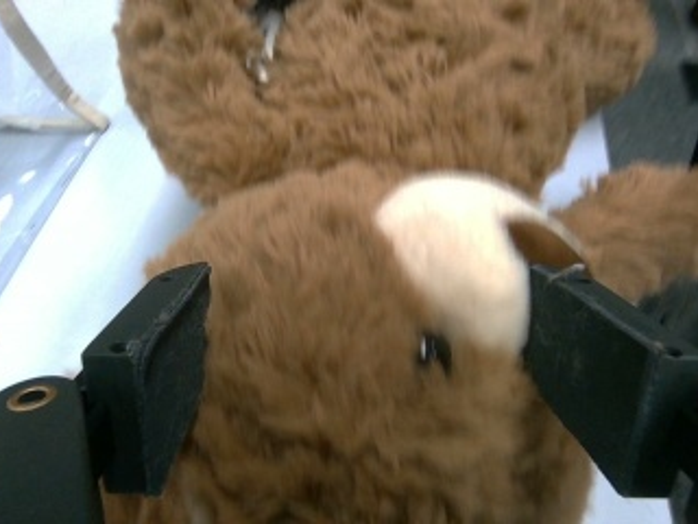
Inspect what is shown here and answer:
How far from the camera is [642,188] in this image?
0.551 feet

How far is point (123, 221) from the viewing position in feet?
0.854

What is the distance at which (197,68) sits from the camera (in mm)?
175

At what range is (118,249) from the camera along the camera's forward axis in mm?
249

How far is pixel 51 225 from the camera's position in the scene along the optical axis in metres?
0.264

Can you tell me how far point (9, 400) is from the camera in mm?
60

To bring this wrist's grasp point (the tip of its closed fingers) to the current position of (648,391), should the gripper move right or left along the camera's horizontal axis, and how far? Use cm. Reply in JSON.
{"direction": "right", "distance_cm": 3.8}

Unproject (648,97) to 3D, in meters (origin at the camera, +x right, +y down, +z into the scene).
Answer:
(0.753, -0.415, 1.223)

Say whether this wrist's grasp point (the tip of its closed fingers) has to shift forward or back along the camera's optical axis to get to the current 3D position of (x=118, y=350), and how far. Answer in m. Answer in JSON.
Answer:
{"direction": "back", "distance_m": 0.049}

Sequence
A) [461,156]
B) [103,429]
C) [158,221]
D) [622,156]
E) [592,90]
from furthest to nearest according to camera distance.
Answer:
1. [622,156]
2. [158,221]
3. [592,90]
4. [461,156]
5. [103,429]

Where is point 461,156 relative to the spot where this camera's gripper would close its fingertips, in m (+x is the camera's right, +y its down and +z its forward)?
(0.035, -0.044, 0.053)

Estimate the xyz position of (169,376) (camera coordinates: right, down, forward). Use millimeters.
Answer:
(-28, 18, 73)

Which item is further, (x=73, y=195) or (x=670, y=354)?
(x=73, y=195)

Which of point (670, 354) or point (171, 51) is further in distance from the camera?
point (171, 51)

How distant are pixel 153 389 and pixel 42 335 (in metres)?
0.198

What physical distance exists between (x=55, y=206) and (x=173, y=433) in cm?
25.2

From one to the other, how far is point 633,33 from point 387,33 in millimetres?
99

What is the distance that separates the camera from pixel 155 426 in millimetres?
70

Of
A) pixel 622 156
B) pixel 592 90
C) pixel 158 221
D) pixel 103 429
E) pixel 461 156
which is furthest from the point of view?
pixel 622 156

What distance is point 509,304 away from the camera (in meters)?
0.087

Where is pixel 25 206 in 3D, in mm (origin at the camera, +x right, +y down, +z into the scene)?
(-195, -34, 274)

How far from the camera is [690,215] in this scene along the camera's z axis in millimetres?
157

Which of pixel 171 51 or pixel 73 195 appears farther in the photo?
pixel 73 195

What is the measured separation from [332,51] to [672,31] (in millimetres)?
1583

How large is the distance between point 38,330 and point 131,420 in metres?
0.202

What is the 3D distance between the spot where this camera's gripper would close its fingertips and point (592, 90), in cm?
14.4

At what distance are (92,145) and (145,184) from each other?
2.39 inches
